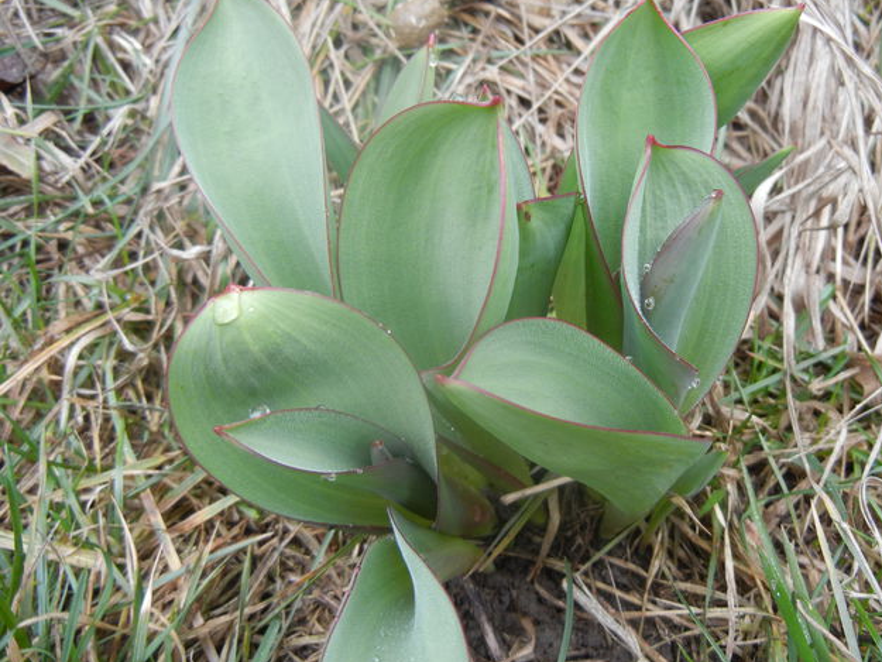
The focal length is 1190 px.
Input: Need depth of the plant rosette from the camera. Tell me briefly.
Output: About 0.369 m.
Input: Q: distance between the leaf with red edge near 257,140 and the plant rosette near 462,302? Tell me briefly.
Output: Around 0.088 m, point to point.
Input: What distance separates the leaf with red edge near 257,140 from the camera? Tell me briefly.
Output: It's roughly 0.390 m from the lens.
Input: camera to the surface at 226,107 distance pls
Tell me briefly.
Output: Close to 0.389 m.
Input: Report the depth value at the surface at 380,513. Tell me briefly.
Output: I'd say 0.386 m.
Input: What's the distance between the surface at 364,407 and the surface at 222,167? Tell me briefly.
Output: Around 0.095 m.
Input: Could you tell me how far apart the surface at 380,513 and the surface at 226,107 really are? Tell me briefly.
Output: It's about 0.141 m.
